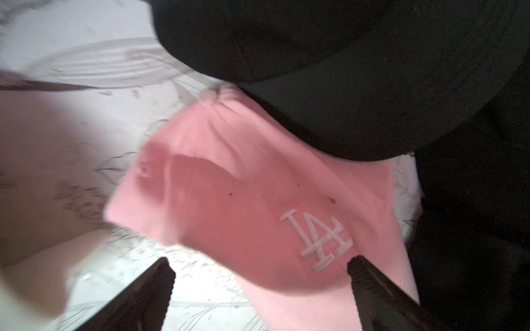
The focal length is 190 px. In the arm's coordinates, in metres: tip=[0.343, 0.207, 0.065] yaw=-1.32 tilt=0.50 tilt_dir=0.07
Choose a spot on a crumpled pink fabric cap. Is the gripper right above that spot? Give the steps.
Crumpled pink fabric cap: pixel (243, 200)
Going straight down, the gripper lands at: (258, 253)
Offset right in the picture ≈ -0.009 m
Offset up in the picture ≈ 0.026 m
Picture right, in the arm's axes = (cos(yaw), sin(yaw)) = (cos(-1.32), sin(-1.32)) = (0.248, -0.969)
Picture up, in the arm's axes = (-sin(yaw), cos(yaw)) = (0.969, 0.248)
Move = offset right * picture right + offset up * picture up = -0.009 * (0.248, -0.969) + 0.026 * (0.969, 0.248) = (0.023, 0.015) m
New position = tip + move = (0.343, 0.207) + (0.023, 0.015) = (0.366, 0.222) m
Length of the move = sqrt(0.023^2 + 0.015^2) = 0.027 m
Lined up (within 0.02 m)? 0.027 >= 0.02, so no
